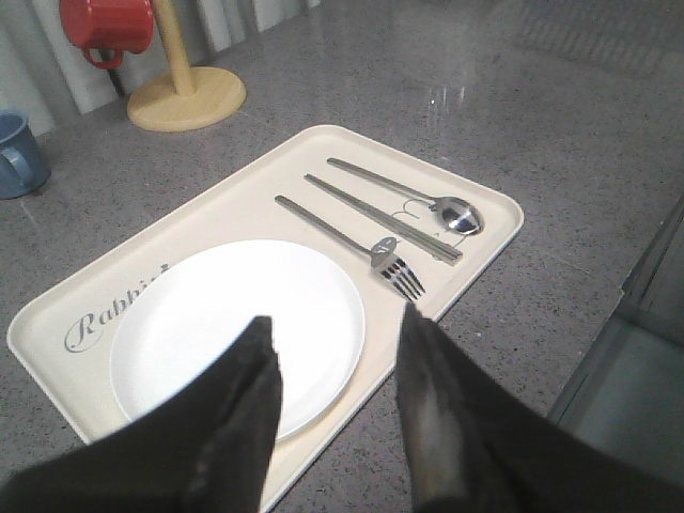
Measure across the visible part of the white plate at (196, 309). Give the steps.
True size ≈ 18.0 cm
Opposite edges: (122, 319), (361, 349)
Apparent size = √((361 − 122)² + (349 − 319)²) = 241 px
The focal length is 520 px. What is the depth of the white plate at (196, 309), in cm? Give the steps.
Distance = focal length × true size / apparent size = 520 × 18.0 / 241 = 38.8 cm
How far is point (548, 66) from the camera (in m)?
0.69
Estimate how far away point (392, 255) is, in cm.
43.0
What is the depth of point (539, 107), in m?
0.62
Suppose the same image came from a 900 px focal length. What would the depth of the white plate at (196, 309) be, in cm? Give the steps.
Distance = focal length × true size / apparent size = 900 × 18.0 / 241 = 67.2 cm
